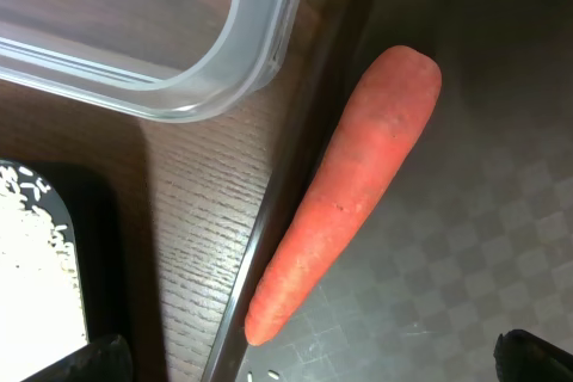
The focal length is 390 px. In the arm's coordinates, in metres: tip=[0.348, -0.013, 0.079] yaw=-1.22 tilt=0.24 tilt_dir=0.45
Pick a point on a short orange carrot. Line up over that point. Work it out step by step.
Short orange carrot: at (392, 102)
Where the gripper would land: (316, 265)
Offset right in the picture ≈ 0.025 m
Offset up in the picture ≈ 0.063 m
Picture right, in the arm's axes = (cos(yaw), sin(yaw)) = (cos(-1.22), sin(-1.22)) = (0.344, -0.939)
Picture up, in the arm's axes = (-sin(yaw), cos(yaw)) = (0.939, 0.344)
Move = offset right × picture right + offset up × picture up = 0.025 × (0.344, -0.939) + 0.063 × (0.939, 0.344) = (0.068, -0.002) m
Target = tip + move = (0.348, -0.013) + (0.068, -0.002) = (0.416, -0.015) m
Length of the move = √(0.068² + (-0.002)²) = 0.068 m
Already lined up (within 0.02 m)? 0.068 ≥ 0.02, so no
